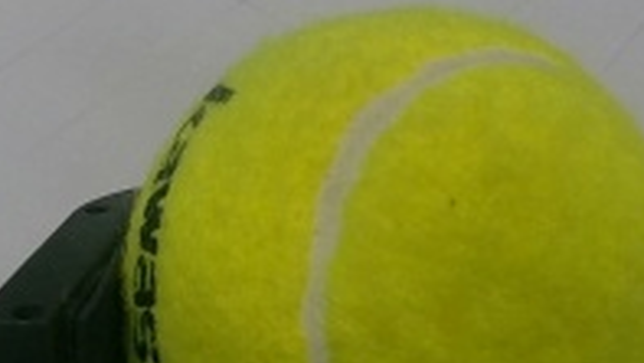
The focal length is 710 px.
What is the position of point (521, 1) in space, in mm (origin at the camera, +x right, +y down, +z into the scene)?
(55, -50, 198)

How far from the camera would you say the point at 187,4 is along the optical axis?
0.198 metres

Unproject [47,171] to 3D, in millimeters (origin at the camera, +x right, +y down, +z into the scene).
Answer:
(-62, -2, 163)

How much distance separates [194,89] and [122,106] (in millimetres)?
18

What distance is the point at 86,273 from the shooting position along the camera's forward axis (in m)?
0.074

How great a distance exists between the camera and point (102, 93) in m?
0.178

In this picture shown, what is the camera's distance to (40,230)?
15.3 centimetres

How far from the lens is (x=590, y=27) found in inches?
7.52

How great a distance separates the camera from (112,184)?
16.1 centimetres

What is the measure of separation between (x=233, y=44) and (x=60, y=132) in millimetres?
49

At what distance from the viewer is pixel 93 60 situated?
18.5cm

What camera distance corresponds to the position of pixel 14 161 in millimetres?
164

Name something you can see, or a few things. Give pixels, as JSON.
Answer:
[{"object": "yellow tennis ball", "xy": [410, 318]}]
